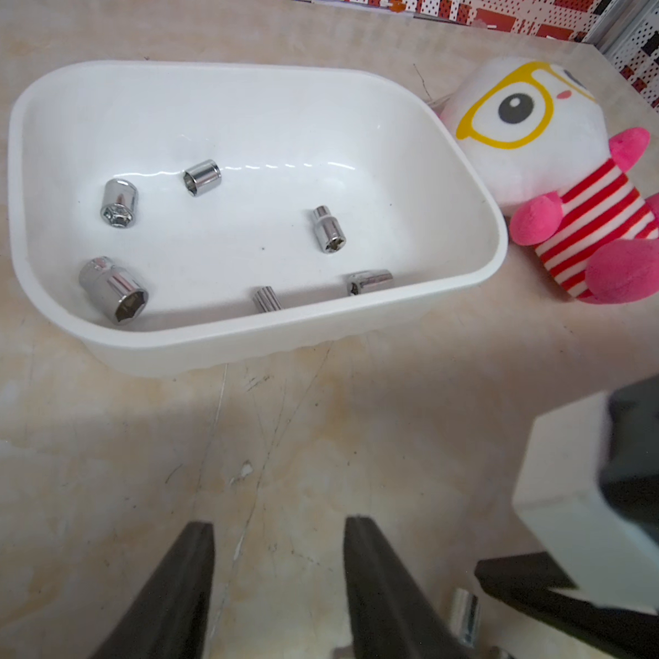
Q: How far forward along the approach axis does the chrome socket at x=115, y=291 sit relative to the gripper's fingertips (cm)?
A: The chrome socket at x=115, y=291 is 11.5cm ahead.
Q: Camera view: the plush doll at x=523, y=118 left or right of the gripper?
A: I'm going with right.
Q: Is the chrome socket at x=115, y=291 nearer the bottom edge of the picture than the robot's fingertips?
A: No.
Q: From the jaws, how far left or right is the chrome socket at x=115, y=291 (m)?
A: Roughly 0.082m to the left for the chrome socket at x=115, y=291.
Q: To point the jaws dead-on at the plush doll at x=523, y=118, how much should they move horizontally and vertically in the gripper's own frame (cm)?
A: To line the gripper up with the plush doll at x=523, y=118 in its own frame, it should move 16.9cm to the right and 9.3cm up.
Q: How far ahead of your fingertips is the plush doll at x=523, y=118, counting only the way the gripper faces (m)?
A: I'd say 0.225m.
